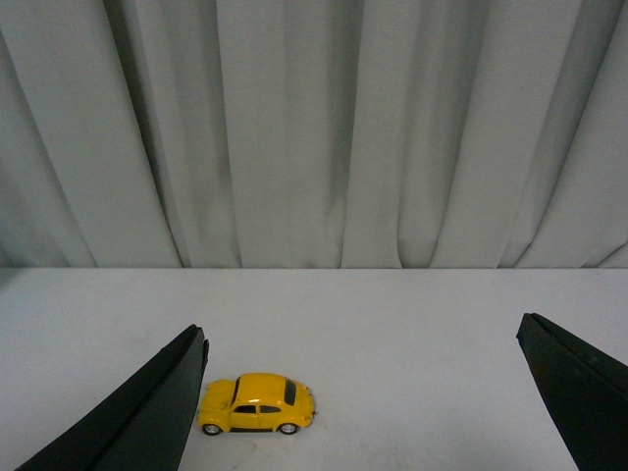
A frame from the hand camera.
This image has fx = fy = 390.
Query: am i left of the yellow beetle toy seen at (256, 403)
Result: no
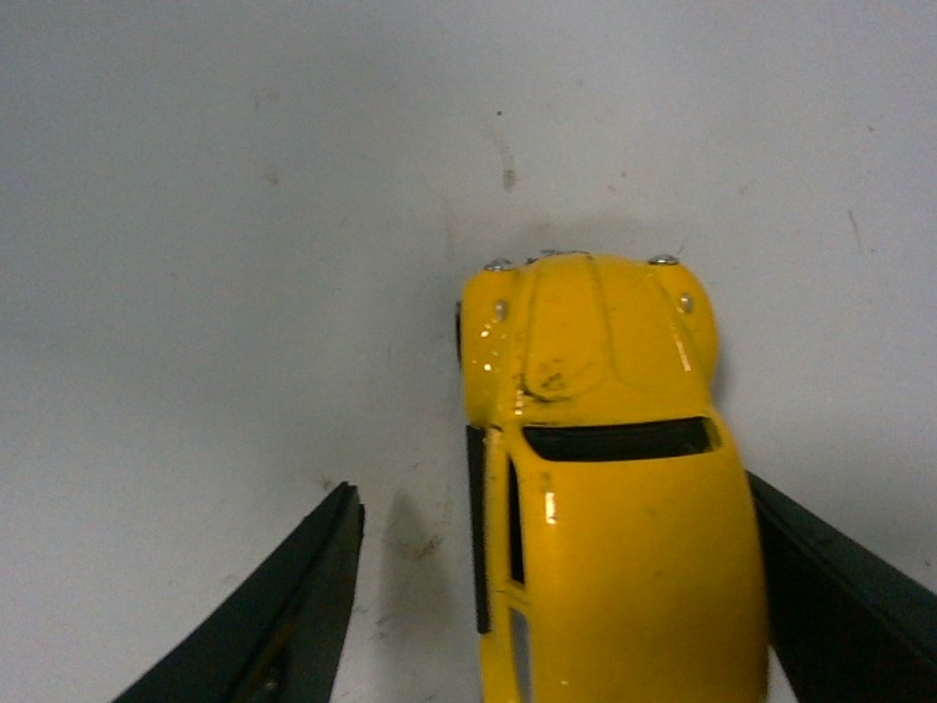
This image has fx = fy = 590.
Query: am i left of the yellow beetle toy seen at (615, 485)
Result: yes
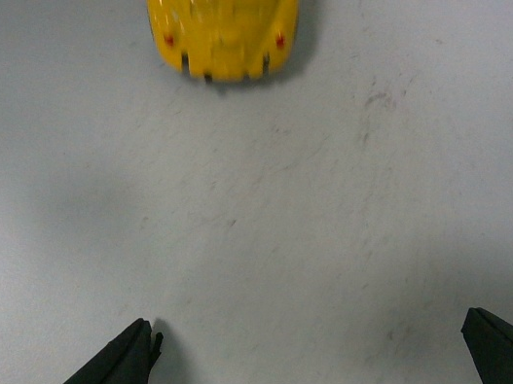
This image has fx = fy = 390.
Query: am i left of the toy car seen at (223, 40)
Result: no
